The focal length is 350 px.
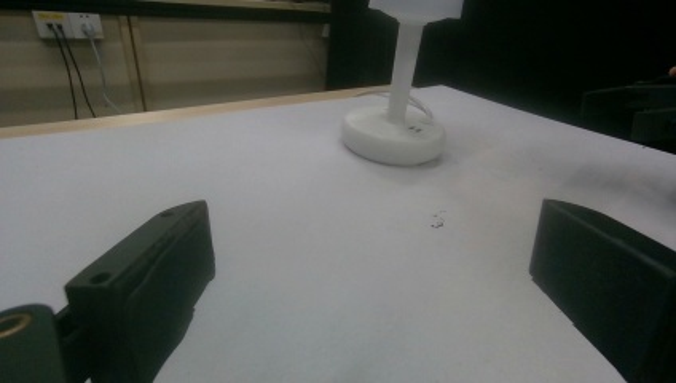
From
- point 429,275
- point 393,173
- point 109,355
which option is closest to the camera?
point 109,355

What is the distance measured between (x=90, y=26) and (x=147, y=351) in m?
1.46

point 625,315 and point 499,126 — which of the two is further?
point 499,126

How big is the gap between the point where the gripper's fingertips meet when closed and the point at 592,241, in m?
0.06

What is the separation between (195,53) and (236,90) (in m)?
0.24

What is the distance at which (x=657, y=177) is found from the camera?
0.41 metres

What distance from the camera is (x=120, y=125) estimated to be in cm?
37.7

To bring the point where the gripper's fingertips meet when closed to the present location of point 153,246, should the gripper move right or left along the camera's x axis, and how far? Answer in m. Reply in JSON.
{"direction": "left", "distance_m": 0.045}

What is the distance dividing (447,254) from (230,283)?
0.15 metres

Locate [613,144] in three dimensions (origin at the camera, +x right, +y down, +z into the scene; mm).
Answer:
(401, -69, 500)

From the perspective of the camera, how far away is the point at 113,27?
119.0cm

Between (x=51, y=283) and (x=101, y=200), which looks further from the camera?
(x=101, y=200)

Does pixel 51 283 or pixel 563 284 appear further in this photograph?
pixel 51 283

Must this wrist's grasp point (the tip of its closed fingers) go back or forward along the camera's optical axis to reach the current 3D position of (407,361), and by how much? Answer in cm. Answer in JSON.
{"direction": "forward", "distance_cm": 5.5}

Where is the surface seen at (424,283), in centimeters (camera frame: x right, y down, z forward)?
(5.4, 5.7, 21.7)

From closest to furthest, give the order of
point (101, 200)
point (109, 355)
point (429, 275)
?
point (109, 355), point (429, 275), point (101, 200)

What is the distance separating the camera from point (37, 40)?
107.9 cm

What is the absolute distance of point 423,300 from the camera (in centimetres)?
20.4

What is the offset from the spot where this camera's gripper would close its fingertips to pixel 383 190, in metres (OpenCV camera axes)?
(0.031, -0.008, 0.199)

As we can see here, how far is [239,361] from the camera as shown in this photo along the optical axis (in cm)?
16.0

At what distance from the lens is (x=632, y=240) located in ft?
0.21

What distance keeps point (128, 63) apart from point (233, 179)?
1.27m

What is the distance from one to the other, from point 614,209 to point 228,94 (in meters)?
1.53

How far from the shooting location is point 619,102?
342 mm

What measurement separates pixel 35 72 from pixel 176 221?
1.44 metres

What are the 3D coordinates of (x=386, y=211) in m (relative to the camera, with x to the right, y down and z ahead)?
(0.040, 0.016, 0.284)

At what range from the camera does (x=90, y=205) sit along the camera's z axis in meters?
0.25
